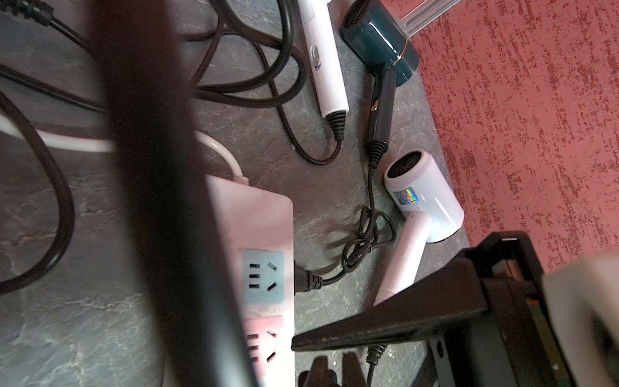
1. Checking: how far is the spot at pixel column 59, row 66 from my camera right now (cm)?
It's roughly 18.4 cm from the lens.
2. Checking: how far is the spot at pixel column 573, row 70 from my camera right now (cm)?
It's roughly 50.0 cm from the lens.
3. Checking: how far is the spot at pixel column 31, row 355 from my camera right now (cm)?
It's roughly 14.2 cm from the lens.
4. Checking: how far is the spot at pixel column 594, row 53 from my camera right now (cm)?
It's roughly 47.9 cm from the lens.
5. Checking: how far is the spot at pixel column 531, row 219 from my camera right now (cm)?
It's roughly 56.2 cm from the lens.
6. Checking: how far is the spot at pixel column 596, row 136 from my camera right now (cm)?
It's roughly 48.3 cm from the lens.
